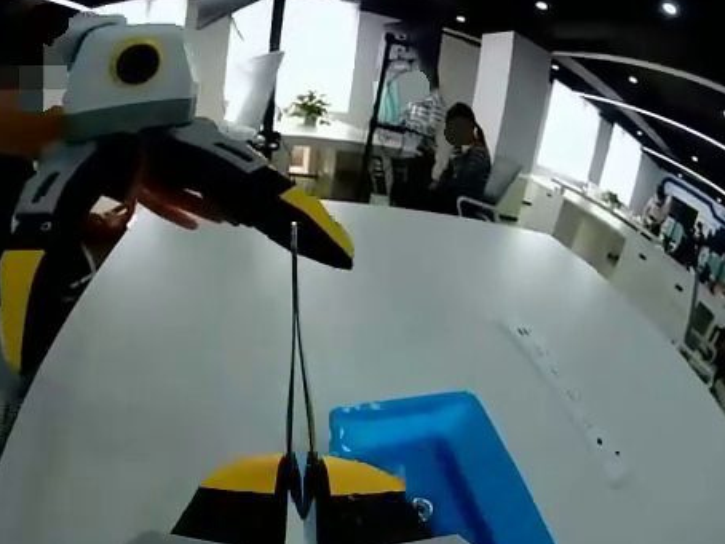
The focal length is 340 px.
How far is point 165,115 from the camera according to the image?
5.70 inches

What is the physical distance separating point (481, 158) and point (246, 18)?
3293mm

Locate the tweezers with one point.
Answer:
[297,351]

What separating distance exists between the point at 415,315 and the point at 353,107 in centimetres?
410.5

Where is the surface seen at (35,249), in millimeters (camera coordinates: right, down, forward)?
(-123, -13, 84)

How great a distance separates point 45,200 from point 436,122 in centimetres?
258.4

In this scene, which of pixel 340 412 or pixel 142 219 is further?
pixel 142 219

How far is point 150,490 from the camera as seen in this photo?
159 mm

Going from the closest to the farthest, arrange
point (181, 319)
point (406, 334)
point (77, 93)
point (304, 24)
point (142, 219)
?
point (77, 93)
point (181, 319)
point (406, 334)
point (142, 219)
point (304, 24)

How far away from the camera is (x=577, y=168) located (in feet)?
14.583

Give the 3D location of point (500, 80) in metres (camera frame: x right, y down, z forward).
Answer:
(1.770, -2.341, 3.403)

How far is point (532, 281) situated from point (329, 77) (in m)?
3.959

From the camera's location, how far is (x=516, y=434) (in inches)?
10.98

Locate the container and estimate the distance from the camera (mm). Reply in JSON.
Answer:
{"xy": [455, 473], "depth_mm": 229}

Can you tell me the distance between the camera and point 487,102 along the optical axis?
12.068 ft

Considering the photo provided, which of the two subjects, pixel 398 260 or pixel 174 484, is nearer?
pixel 174 484

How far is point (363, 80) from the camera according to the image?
3794 millimetres

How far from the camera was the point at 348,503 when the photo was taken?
0.072 metres

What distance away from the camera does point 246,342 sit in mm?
317
